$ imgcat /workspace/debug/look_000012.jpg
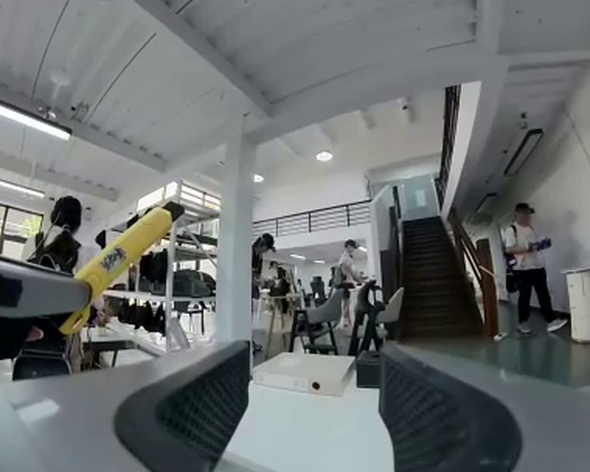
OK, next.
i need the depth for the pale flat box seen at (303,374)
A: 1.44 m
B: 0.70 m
B: 0.70 m

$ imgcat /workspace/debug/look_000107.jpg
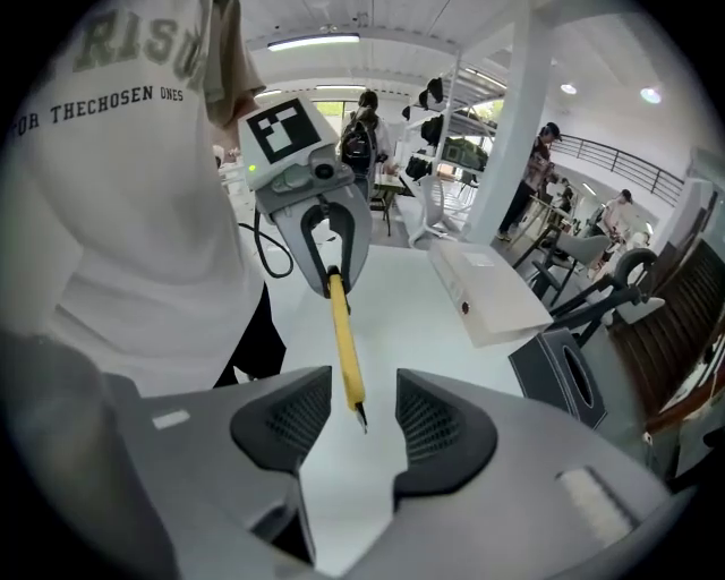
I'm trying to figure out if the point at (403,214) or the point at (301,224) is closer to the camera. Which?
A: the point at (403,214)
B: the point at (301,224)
B: the point at (301,224)

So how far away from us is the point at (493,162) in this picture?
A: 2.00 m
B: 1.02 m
B: 1.02 m

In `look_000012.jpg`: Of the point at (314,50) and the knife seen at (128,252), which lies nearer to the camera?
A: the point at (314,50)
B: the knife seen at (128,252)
B: the knife seen at (128,252)

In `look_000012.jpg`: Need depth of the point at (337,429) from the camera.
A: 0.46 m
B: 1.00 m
A: 0.46 m

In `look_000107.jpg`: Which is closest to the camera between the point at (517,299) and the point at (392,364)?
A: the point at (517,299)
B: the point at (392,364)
B: the point at (392,364)

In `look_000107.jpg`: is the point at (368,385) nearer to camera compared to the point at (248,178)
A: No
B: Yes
A: No

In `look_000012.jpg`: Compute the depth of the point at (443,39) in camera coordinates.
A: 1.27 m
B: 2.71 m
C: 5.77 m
A: 1.27 m

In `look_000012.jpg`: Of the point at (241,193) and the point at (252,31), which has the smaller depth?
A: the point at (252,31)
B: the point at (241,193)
A: the point at (252,31)

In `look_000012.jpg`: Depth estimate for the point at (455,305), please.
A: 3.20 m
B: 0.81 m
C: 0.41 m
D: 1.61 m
A: 3.20 m

